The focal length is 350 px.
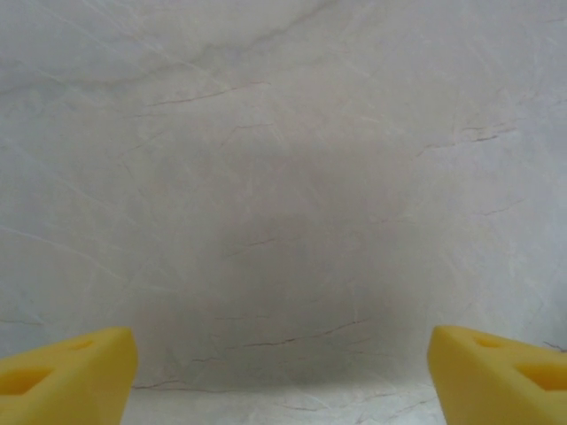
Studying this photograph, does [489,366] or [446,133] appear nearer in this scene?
[489,366]

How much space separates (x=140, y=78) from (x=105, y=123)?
0.020m

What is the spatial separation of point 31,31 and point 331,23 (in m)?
0.109

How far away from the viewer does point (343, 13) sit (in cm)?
13.0

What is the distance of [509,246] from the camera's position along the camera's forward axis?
12.5cm

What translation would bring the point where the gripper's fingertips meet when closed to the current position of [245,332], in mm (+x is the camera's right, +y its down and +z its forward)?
(-12, 5, 25)

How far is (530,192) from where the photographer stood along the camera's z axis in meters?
0.127

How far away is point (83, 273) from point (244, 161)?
6.7 centimetres

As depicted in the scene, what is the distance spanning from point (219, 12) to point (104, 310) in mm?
114

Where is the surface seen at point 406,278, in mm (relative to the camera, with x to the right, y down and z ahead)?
(45, 23, 122)

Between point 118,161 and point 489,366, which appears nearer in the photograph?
point 489,366

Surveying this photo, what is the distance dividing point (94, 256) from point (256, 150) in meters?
0.067

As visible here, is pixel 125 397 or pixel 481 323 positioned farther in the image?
pixel 481 323

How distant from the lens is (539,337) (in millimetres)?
122

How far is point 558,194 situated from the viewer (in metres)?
0.127

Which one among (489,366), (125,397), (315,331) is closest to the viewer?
(489,366)

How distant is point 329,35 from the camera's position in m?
0.129

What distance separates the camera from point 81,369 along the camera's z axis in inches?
2.74

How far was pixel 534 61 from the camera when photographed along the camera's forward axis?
0.432ft

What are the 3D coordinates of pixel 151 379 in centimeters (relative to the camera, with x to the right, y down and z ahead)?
(-4.2, 5.5, 11.5)

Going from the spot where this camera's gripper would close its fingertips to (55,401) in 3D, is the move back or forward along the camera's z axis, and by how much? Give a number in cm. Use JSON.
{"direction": "back", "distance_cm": 3.1}

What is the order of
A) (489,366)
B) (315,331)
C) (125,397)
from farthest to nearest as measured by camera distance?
(315,331)
(125,397)
(489,366)

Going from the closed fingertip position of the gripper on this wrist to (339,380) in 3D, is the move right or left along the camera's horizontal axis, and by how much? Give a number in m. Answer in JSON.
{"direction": "right", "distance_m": 0.020}

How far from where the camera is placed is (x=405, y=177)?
4.93 inches

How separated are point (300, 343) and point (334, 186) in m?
0.055

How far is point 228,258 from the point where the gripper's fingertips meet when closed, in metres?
0.038

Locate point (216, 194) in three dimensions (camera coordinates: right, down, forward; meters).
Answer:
(-0.022, -0.007, 0.122)
